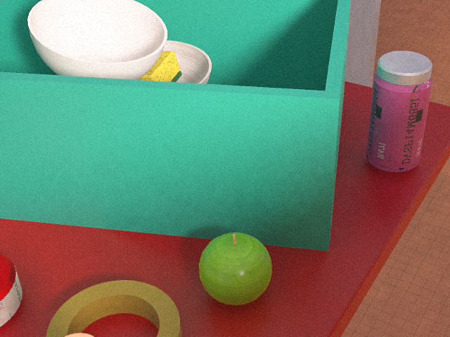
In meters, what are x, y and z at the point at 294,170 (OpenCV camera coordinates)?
(0.063, 0.002, 0.602)

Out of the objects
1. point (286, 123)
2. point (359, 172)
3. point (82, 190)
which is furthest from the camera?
point (359, 172)

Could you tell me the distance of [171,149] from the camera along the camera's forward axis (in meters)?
0.615

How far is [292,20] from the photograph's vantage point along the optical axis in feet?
2.706

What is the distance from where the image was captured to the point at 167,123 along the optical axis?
59.9 cm

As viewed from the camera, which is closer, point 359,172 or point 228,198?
point 228,198

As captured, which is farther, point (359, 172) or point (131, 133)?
point (359, 172)

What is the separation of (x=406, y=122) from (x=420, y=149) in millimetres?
52

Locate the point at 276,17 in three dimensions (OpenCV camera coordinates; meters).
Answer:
(0.064, -0.187, 0.827)

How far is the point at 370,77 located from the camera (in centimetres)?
184.8

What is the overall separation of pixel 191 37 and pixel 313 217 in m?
0.343

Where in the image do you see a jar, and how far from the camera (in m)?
(399, 111), 0.697 m

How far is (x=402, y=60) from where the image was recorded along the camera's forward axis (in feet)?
2.292

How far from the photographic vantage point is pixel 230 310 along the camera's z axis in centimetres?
59.4

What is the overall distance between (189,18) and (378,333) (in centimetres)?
85.1

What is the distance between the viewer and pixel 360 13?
1864 millimetres

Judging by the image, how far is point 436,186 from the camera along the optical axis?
1.796m

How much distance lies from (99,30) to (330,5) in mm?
276
